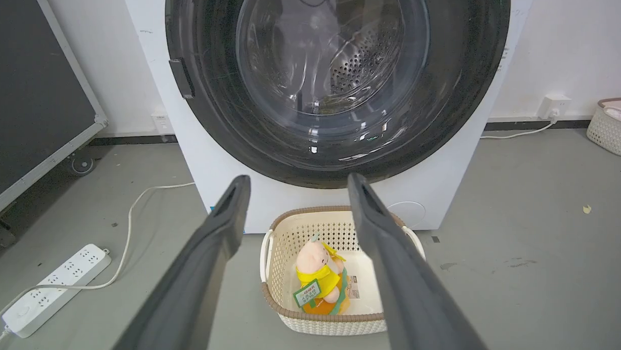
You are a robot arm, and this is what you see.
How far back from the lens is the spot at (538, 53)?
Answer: ~869 mm
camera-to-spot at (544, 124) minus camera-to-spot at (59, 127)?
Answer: ~213 mm
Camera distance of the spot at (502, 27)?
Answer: ~316 mm
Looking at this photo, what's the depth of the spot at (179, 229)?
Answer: ~743 mm
